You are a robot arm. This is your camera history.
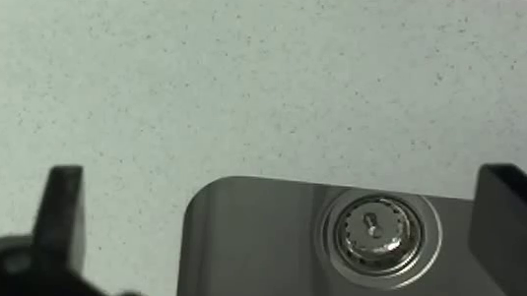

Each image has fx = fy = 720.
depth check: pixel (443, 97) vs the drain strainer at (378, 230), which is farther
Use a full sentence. Measured from the camera, the farther of pixel (443, 97) and the drain strainer at (378, 230) is the drain strainer at (378, 230).
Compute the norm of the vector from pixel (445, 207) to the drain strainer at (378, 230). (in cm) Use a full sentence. Between pixel (445, 207) and the drain strainer at (378, 230), the distance is 6.8 centimetres.
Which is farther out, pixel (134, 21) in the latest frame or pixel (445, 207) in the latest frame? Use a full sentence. As for pixel (134, 21) in the latest frame and pixel (445, 207) in the latest frame, the farther away is pixel (445, 207) in the latest frame.
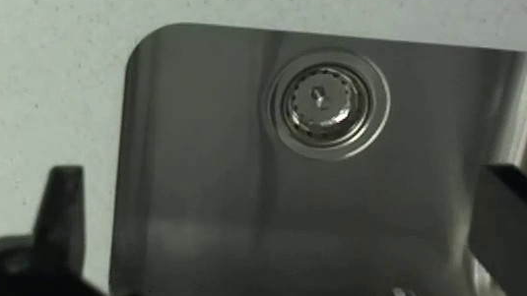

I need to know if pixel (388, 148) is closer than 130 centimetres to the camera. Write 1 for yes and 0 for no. 1
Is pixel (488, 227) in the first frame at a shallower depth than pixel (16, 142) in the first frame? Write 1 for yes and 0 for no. 1
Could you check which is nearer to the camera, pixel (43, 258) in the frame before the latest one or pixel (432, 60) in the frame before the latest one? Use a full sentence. Of pixel (43, 258) in the frame before the latest one and pixel (432, 60) in the frame before the latest one, nearest the camera position is pixel (43, 258) in the frame before the latest one.
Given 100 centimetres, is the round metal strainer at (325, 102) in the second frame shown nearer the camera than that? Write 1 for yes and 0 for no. 1
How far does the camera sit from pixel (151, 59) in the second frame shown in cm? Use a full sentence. The camera is separated from pixel (151, 59) in the second frame shown by 67.4 centimetres.
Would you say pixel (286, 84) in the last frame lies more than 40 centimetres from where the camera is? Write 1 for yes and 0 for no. 1
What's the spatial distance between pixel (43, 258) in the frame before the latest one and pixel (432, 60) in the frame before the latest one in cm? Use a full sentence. The direct distance between pixel (43, 258) in the frame before the latest one and pixel (432, 60) in the frame before the latest one works out to 46.6 centimetres.
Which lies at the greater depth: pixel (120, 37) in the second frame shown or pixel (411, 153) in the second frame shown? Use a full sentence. In terms of distance to the camera, between pixel (120, 37) in the second frame shown and pixel (411, 153) in the second frame shown the larger belongs to pixel (411, 153) in the second frame shown.
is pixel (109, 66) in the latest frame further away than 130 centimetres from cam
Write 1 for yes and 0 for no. 0
